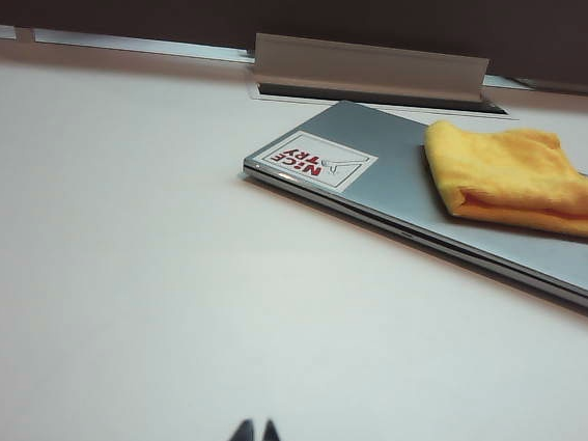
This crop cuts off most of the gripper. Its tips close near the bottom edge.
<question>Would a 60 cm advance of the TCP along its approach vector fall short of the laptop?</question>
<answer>No.</answer>
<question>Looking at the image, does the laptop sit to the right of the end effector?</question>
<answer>Yes.</answer>
